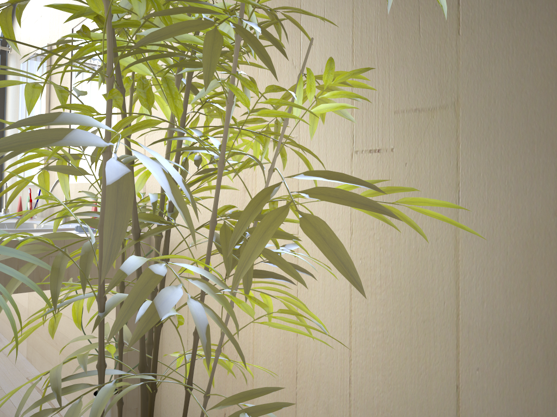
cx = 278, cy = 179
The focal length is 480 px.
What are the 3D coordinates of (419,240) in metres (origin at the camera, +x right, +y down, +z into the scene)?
(0.29, 0.13, 0.99)

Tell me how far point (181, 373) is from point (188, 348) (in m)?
0.10

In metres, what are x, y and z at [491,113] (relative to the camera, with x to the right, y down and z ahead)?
(0.39, -0.12, 0.88)

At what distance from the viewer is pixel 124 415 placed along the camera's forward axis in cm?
180

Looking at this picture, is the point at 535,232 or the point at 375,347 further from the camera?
the point at 375,347

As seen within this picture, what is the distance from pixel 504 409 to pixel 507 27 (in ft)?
2.23

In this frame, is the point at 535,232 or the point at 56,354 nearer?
the point at 535,232

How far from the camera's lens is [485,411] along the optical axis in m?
0.87

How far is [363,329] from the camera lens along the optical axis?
1.09 meters

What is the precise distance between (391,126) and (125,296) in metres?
0.66

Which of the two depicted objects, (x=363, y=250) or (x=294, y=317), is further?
(x=294, y=317)

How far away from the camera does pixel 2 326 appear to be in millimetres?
3137

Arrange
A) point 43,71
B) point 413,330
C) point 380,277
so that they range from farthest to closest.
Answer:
point 43,71
point 380,277
point 413,330

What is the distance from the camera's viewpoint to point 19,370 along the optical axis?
2515 mm

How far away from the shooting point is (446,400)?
93cm

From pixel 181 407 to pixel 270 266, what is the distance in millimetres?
715

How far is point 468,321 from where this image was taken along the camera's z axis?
2.95ft

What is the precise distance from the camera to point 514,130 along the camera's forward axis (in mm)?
849

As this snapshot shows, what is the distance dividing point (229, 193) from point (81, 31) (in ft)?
3.07

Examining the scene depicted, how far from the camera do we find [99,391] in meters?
0.59

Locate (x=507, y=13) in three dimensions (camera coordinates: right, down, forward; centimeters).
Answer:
(41, -30, 86)

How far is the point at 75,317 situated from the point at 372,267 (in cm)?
61

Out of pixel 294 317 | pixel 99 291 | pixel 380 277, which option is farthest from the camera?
pixel 294 317
